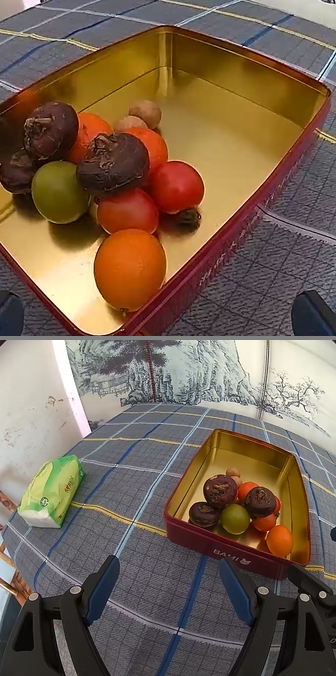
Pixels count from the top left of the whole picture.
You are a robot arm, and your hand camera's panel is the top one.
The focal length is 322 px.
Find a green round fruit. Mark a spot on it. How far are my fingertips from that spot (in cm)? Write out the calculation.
Where the fingertips would meet: pixel (160, 289), depth ≈ 12.9 cm
Green round fruit: pixel (59, 192), depth ≈ 17.9 cm
Forward = object depth − fingertip depth = 17.9 − 12.9 = 5.0 cm
Right of the fingertips ≈ -5.7 cm
Down from the fingertips ≈ -4.1 cm
Straight-line distance = √(forward² + right² + down²) = √(5.0² + (-5.7)² + (-4.1)²) = 8.6 cm
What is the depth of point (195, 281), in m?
0.14
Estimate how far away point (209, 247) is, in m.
0.13
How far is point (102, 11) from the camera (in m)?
0.46
